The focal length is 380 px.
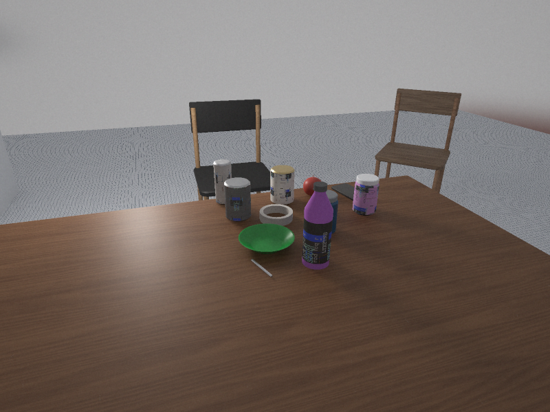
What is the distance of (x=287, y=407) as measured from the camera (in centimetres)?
56.4

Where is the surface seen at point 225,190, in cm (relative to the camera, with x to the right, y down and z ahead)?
(-13.7, -4.3, 106.4)

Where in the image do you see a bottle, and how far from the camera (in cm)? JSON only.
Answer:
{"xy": [317, 229], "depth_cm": 83.6}

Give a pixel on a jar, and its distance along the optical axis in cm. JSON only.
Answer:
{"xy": [366, 194], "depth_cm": 109.9}

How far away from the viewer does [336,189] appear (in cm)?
129.1

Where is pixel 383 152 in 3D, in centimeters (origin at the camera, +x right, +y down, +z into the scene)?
(74.7, -36.8, 263.6)

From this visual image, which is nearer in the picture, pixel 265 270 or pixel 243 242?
pixel 265 270

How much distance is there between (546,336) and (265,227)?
2.106ft

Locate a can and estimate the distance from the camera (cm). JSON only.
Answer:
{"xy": [220, 177], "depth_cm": 115.1}

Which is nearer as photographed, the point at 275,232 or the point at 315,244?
the point at 315,244

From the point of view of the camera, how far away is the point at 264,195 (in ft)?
4.142

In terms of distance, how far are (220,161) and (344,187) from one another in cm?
43.7

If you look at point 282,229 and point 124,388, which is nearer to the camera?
point 124,388

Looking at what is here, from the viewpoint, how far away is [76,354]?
0.650m

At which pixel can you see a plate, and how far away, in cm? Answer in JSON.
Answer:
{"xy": [266, 237], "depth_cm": 100.3}

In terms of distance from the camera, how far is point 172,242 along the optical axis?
0.988 metres

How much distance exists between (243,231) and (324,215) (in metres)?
0.258

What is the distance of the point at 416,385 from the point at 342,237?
46.5cm

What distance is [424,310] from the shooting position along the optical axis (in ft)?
2.486

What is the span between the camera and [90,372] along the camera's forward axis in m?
0.617

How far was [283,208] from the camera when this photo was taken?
113.2cm
